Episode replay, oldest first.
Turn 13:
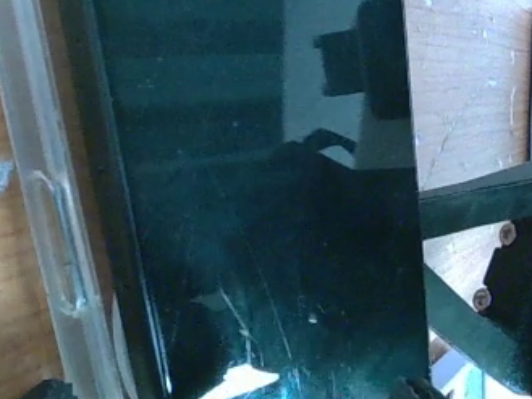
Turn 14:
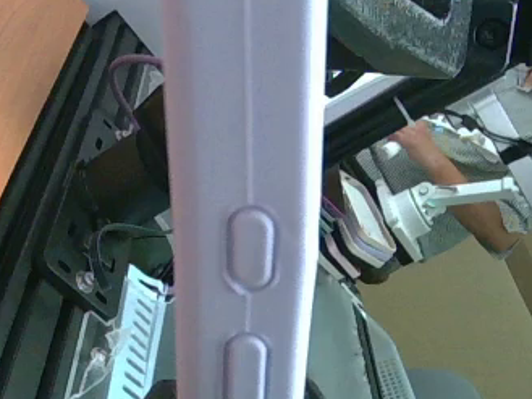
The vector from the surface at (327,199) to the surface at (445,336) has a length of 271.3 centimeters.
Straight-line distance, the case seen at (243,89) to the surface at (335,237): 86.6 centimeters.
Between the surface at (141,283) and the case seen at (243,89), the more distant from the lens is the surface at (141,283).
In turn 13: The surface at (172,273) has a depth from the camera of 8.9 centimeters.
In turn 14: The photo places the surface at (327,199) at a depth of 88.5 centimeters.
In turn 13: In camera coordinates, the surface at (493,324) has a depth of 18.1 centimeters.
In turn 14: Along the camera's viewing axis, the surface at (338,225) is 89.2 centimeters out.
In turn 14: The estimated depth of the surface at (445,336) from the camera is 336.3 centimeters.
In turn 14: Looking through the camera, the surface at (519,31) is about 16.8 centimeters away.
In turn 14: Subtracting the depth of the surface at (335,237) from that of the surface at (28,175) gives -46.8 centimeters.
